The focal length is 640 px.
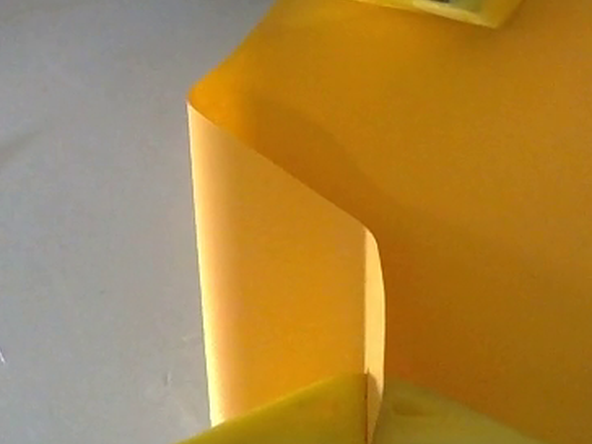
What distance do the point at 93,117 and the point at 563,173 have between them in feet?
0.343

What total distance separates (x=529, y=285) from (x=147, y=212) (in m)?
0.080

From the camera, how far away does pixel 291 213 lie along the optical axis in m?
0.122

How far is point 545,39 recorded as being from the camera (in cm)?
10.9

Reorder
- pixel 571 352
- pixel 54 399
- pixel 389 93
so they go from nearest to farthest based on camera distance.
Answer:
pixel 571 352 < pixel 389 93 < pixel 54 399

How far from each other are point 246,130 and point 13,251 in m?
0.064

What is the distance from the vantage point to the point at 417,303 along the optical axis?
0.110m

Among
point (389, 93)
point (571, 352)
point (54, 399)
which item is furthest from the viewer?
point (54, 399)

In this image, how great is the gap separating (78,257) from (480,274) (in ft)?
0.287

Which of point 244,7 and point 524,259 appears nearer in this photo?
point 524,259

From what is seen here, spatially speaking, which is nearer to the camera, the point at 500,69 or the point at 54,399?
the point at 500,69

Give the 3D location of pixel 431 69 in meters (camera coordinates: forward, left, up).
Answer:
(0.117, -0.025, 0.029)

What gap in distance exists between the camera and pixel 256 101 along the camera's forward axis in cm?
13.2

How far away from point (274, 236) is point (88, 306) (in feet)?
0.154

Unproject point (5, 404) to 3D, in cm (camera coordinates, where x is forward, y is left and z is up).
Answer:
(14.6, 6.2, -3.9)

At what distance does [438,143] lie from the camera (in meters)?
0.114

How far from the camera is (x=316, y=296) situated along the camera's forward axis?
116 millimetres

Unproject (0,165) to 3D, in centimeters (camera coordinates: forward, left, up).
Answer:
(16.1, 7.1, 1.4)

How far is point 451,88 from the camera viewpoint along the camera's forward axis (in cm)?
11.4

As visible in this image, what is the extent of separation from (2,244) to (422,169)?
101 mm

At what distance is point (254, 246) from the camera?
12.3 centimetres

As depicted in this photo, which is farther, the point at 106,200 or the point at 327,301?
the point at 106,200

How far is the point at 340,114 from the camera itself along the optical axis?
12.3cm
